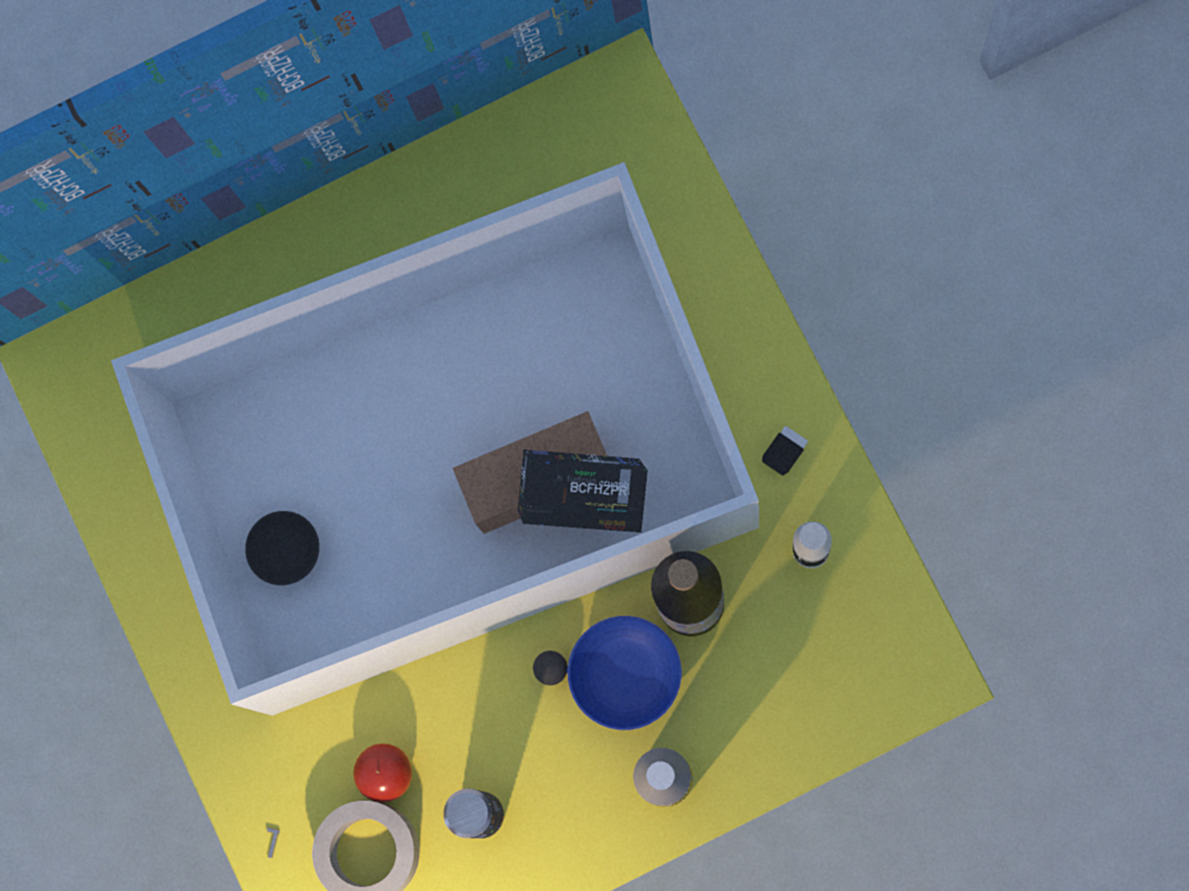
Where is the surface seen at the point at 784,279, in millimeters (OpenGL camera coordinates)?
(286, 250, -3657)

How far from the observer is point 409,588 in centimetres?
280.4

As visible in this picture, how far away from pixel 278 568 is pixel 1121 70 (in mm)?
1611

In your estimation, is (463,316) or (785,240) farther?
(785,240)

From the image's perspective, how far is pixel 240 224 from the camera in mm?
2882

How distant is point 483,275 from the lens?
9.281 feet

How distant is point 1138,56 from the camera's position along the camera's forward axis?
3.676 m

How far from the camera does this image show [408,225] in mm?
2879

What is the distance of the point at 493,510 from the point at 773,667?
36.6 centimetres

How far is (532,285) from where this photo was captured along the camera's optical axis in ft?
9.360

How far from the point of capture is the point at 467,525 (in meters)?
2.812

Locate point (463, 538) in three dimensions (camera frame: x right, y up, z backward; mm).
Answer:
(-152, -107, -2809)

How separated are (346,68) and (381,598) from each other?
619 mm

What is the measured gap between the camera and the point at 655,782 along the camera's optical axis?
2.624 m

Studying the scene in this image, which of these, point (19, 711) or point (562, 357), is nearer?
point (562, 357)

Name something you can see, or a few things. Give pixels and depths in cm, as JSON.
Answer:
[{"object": "can", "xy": [473, 814], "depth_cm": 262.6}, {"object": "ball", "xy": [550, 667], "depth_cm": 274.1}]

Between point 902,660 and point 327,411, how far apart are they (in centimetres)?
72.6

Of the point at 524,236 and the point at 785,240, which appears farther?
the point at 785,240
